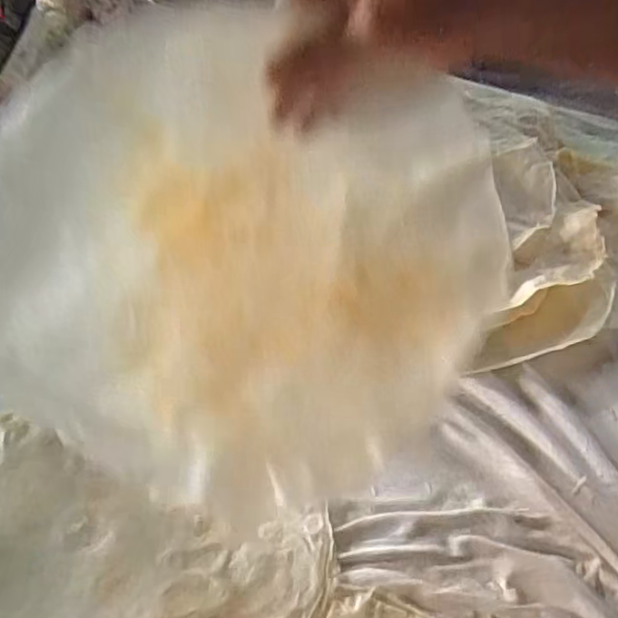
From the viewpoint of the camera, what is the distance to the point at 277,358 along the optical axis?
0.454 meters

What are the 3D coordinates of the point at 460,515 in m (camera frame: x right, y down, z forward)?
(0.127, 0.173, 0.514)

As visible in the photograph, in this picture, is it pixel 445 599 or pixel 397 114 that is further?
pixel 445 599

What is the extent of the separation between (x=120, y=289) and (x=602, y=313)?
0.532m

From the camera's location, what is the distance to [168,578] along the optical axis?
1.617 feet

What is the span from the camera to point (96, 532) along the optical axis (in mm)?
526

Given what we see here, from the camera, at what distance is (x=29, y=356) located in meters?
0.384

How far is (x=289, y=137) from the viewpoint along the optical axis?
1.237 feet

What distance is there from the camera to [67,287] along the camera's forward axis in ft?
1.210

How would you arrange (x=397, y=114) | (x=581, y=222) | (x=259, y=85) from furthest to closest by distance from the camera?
1. (x=581, y=222)
2. (x=397, y=114)
3. (x=259, y=85)

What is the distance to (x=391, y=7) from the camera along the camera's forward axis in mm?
322

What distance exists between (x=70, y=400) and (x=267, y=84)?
0.714ft

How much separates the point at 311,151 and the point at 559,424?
1.157 feet

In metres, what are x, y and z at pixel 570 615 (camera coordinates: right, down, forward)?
(0.196, 0.230, 0.444)

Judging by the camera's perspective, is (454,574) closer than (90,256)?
No

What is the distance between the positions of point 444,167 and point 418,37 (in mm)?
97

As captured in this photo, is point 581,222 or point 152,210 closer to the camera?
point 152,210

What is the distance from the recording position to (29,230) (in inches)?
13.69

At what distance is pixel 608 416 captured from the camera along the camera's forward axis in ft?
1.908

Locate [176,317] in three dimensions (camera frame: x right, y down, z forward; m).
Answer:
(-0.080, 0.006, 0.409)

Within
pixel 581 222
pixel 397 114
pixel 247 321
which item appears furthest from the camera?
pixel 581 222

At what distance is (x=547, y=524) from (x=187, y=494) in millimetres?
291

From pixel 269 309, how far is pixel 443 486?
233 millimetres
